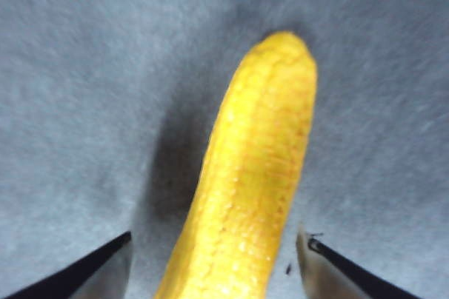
Prompt: Looking at the image, how far left or right of the fingertips is the corn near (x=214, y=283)? No need to be exact. Spell it out.
Response: left: one millimetre

Prompt: In the eye-in-hand camera, how far vertically is the corn from the gripper's approach line? No need to be exact. Spell it out.
Response: down: three millimetres

Prompt: Along the viewing direction, how far away is the corn? No need to be exact. Spell it out.
Response: one hundred fifteen millimetres

